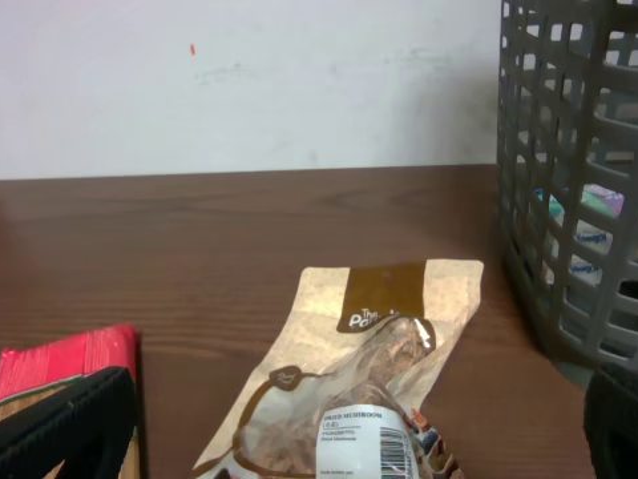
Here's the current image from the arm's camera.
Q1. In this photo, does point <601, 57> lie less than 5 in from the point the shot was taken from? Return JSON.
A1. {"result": false}

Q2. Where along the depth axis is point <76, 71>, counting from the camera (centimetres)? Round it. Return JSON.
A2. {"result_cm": 58}

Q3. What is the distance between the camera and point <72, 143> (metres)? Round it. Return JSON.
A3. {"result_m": 0.64}

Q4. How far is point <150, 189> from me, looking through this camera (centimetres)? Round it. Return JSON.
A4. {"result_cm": 61}

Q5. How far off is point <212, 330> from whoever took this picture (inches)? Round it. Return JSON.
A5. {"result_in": 14}

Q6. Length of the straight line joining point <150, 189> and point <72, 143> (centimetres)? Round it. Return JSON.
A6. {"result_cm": 14}

